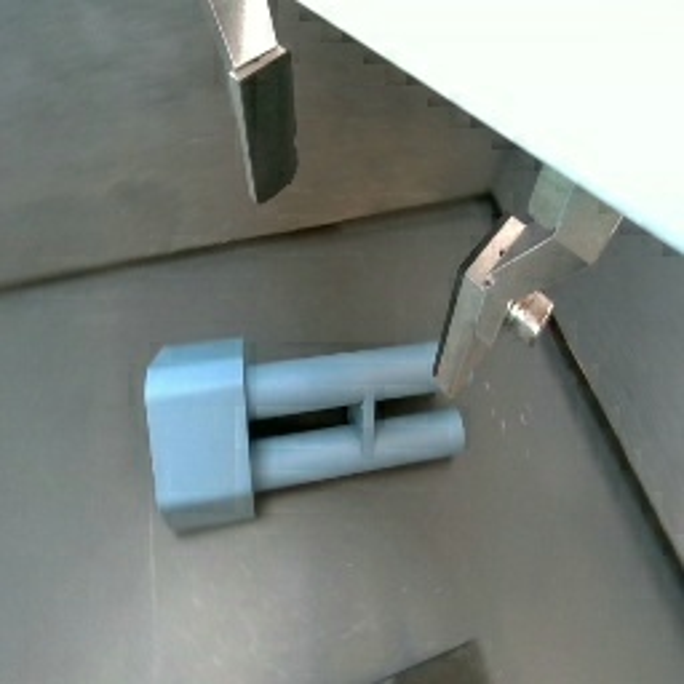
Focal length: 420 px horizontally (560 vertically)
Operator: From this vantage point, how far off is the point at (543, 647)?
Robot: The point at (543, 647) sits 192 mm from the camera.
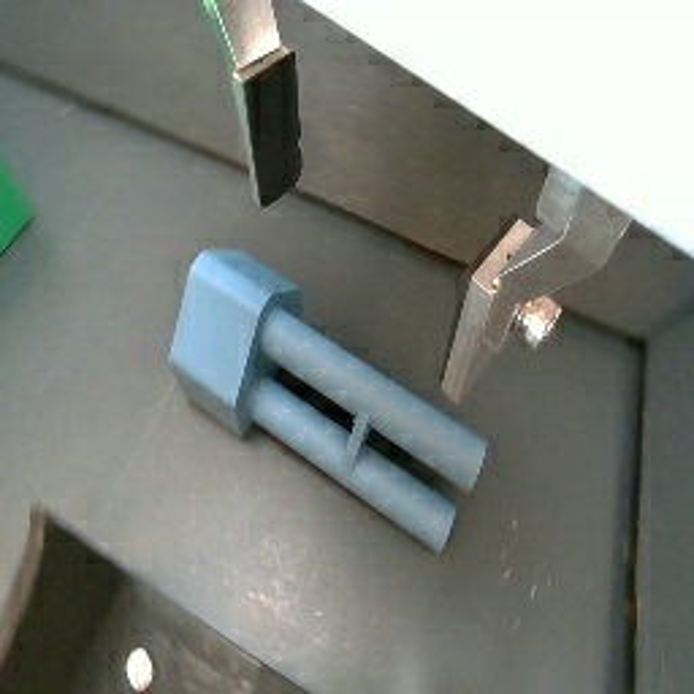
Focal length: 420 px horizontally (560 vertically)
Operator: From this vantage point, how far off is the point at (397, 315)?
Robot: The point at (397, 315) sits 267 mm from the camera.
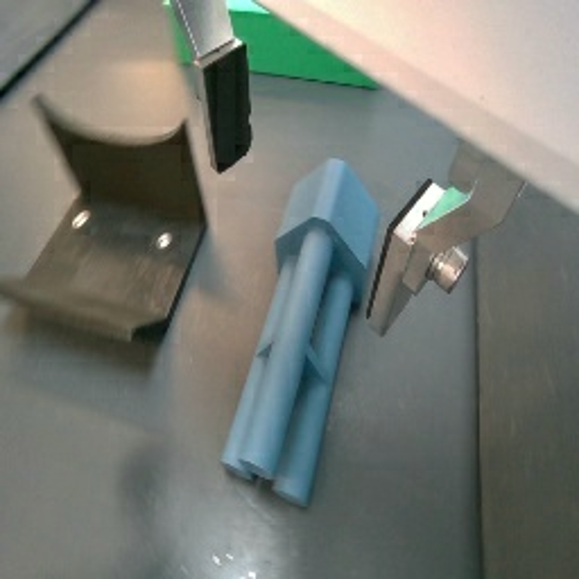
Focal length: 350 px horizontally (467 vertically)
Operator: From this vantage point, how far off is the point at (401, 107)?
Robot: The point at (401, 107) sits 355 mm from the camera.
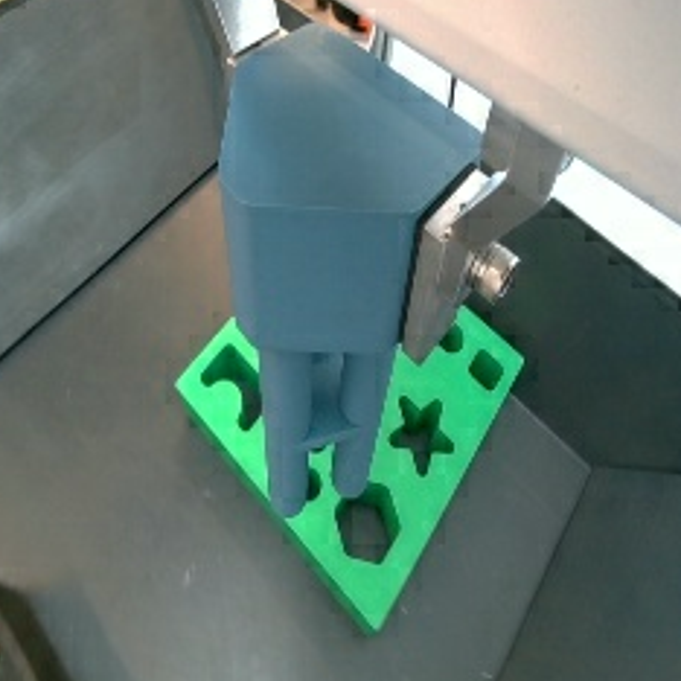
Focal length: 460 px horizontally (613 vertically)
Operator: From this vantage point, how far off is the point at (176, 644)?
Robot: The point at (176, 644) sits 366 mm from the camera.
